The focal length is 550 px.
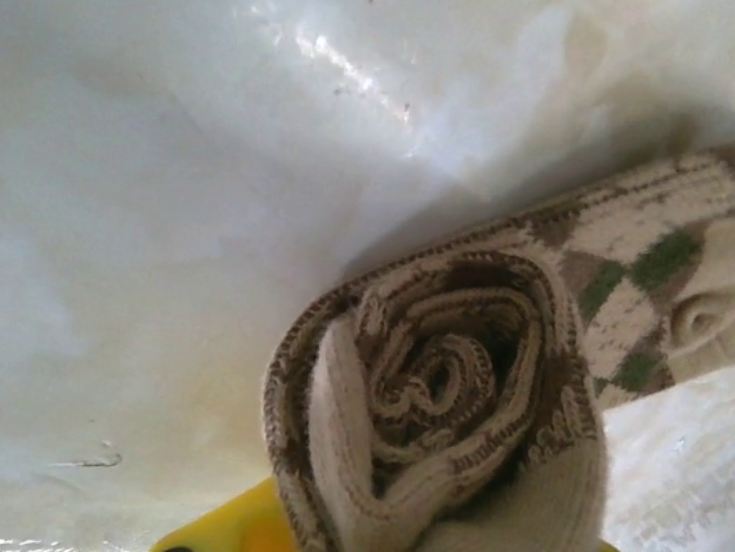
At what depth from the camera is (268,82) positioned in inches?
2.58

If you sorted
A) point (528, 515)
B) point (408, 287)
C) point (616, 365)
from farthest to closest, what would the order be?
point (616, 365), point (408, 287), point (528, 515)

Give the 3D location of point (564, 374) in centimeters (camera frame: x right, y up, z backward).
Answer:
(2.8, -1.4, -7.5)

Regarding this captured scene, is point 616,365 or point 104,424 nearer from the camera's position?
point 104,424

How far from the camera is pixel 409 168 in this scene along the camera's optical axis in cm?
8.2

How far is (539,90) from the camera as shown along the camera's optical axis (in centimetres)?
8.2

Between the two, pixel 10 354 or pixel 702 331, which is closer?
pixel 10 354

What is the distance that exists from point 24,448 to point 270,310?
0.043 meters

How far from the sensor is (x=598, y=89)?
0.087 metres

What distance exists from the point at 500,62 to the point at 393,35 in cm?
1.8

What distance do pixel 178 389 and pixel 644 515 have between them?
0.285 meters

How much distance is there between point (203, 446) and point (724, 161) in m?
0.110

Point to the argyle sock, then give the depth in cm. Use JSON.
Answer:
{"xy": [451, 386], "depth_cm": 8.4}

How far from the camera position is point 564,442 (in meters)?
0.069

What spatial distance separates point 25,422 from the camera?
81 millimetres

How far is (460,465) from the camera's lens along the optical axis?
0.234 ft

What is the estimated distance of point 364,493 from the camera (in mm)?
67

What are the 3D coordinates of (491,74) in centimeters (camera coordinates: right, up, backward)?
(1.8, 2.9, -7.7)
